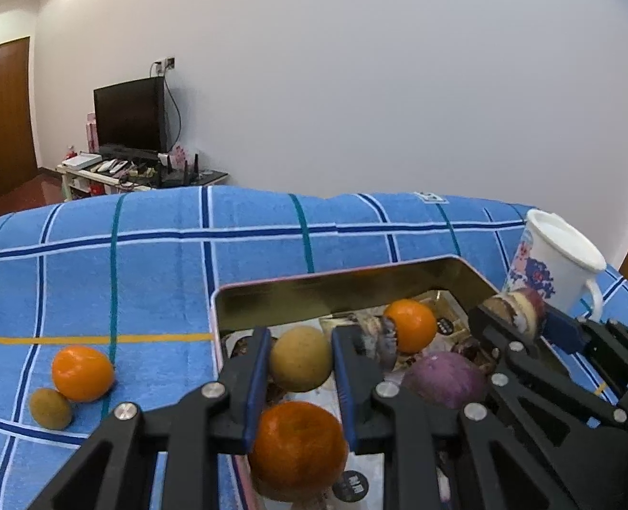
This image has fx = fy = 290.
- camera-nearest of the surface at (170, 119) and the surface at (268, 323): surface at (268, 323)
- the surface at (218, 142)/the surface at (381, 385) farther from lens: surface at (218, 142)
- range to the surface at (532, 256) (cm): 20.6
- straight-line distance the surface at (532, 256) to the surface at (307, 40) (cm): 120.6
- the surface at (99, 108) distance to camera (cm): 140.8
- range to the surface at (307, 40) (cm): 98.2
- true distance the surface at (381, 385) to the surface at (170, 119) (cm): 175.8
